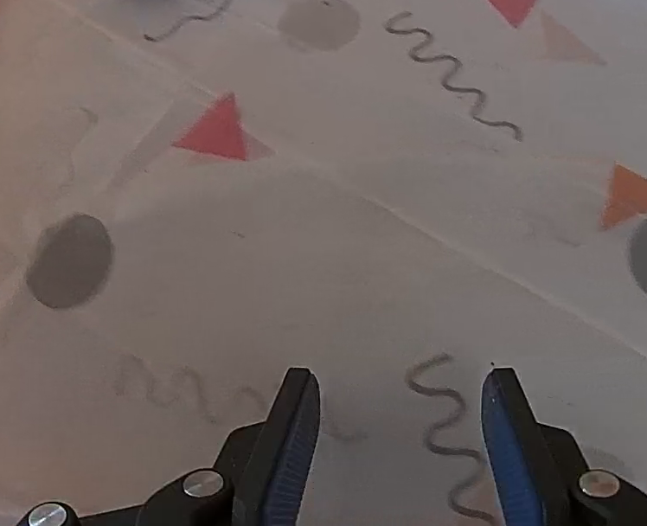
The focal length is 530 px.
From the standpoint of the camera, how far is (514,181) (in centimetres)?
15.6

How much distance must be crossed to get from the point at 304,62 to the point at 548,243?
104 mm

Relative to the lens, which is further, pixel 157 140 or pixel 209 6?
pixel 209 6

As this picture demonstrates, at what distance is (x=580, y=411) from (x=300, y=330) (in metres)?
0.080

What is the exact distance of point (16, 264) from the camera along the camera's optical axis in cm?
15.6

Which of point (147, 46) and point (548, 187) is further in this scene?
point (147, 46)

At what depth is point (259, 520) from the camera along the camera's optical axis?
7.4 centimetres

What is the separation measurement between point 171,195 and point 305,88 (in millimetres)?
58

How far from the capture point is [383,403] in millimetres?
135

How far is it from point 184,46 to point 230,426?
0.137m

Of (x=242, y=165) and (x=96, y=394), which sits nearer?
(x=96, y=394)

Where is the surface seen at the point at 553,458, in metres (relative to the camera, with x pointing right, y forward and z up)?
(0.038, 0.081, -0.034)

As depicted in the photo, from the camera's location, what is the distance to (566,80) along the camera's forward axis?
0.169m

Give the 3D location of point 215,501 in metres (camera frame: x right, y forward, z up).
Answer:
(-0.018, 0.077, -0.037)

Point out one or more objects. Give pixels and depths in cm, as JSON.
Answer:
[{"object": "cloth-covered table", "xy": [585, 122], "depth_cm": 16.2}]

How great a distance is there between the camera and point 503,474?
0.302 feet

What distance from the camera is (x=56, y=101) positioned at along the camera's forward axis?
7.09 inches

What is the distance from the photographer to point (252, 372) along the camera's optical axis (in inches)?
5.52
